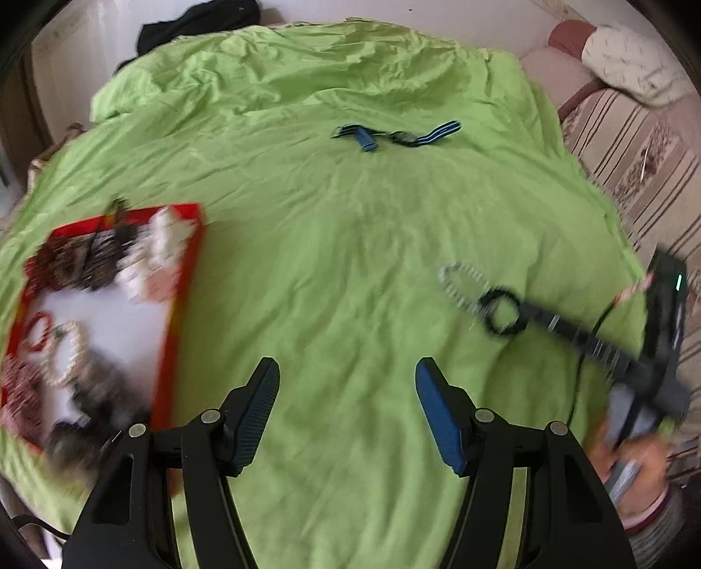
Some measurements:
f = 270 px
What's the spatial distance between the surface at (x=425, y=294) and the surface at (x=242, y=156)? In inches, please.
11.5 in
Can you measure the surface at (x=352, y=199) to the surface at (x=400, y=139)? In inches, please.
7.5 in
checking depth order, the surface at (x=400, y=139) or the surface at (x=352, y=199) nearer the camera?
The surface at (x=352, y=199)
